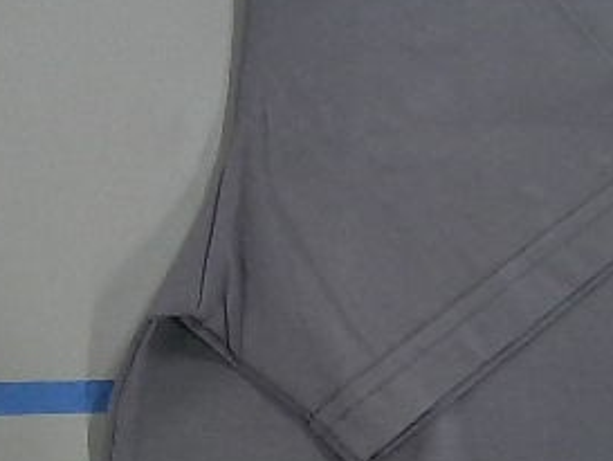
The folded sleeve at x=517, y=259 — depth in cm? A rough figure will do. Spell it out. thirty-six centimetres
Range to the spot at x=560, y=320 in cm? A rough figure will do. Spell it out. thirty-five centimetres
Tell me the distance from the viewpoint to the spot at x=268, y=21. I need it in cm. A rough figure will do. Spell it out. thirty-seven centimetres
Find which of the spot at x=3, y=210 and the spot at x=566, y=122 lies farther from the camera. the spot at x=566, y=122
depth of the spot at x=517, y=43
I need it in cm. A rough figure will do. Spell it out. thirty-nine centimetres
How far from the folded sleeve at x=517, y=259 is the spot at x=239, y=183 in cm? A rough figure will do. Spell it out. ten centimetres
Looking at this photo, what's the depth of the spot at x=203, y=77 in cm? A rough figure will do. Spell it out. thirty-six centimetres
the depth at the spot at x=239, y=183 in cm? A rough figure will do. Spell it out. thirty-five centimetres
